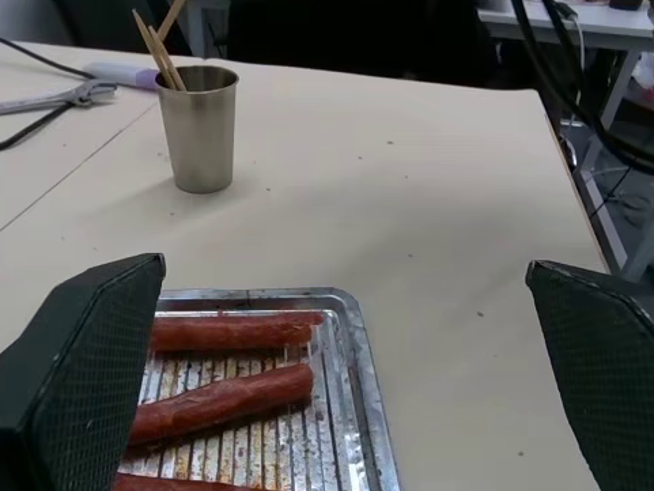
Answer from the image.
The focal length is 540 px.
> Which has the larger depth value, the point at [203, 114] or the tray located at [356, 391]?
The point at [203, 114]
> distance from camera to the point at [113, 246]? Roughly is fine.
351 mm
> distance from camera to the point at [354, 199]? Roughly is fine.
424 mm
> i need the depth for the point at [433, 490]
Roughly is fine.
223 mm
> I'm wondering how far the tray located at [356, 391] is from the point at [433, 490]. Roughly is fine.
55 mm
